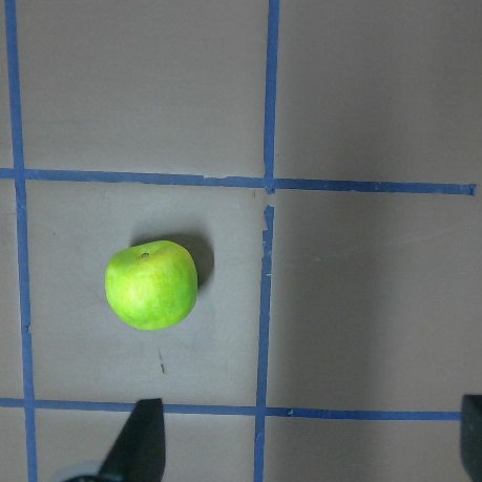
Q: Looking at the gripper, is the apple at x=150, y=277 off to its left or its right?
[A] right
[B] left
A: [B]
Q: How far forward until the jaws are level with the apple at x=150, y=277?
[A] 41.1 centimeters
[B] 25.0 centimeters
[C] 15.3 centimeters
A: [B]
